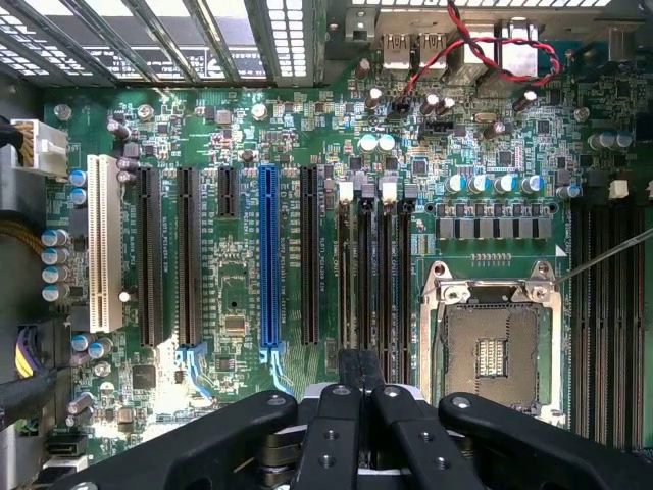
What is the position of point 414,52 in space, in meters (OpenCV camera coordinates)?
(0.045, -0.101, 0.203)

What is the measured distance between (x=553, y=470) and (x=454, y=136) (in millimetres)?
170

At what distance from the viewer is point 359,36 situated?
0.186m

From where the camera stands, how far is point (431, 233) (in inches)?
8.42

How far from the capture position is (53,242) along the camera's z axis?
0.199m

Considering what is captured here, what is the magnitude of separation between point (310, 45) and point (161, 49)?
6.4cm

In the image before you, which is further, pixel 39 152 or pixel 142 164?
pixel 142 164

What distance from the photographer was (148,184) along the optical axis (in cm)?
20.1

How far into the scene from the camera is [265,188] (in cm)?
20.3

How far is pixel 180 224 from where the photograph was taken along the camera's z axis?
20.3 cm

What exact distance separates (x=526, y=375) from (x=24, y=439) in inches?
10.18

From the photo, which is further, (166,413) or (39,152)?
(166,413)

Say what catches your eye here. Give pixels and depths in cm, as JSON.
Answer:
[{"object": "motherboard", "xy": [255, 153], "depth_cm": 21.1}, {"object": "open processor socket", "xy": [494, 347], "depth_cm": 21.4}]

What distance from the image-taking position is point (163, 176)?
0.210 metres

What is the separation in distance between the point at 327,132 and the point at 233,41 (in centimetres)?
6.6

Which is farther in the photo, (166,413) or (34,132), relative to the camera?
(166,413)

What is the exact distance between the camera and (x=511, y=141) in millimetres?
214

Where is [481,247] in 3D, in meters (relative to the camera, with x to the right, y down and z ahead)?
(0.083, -0.001, 0.214)
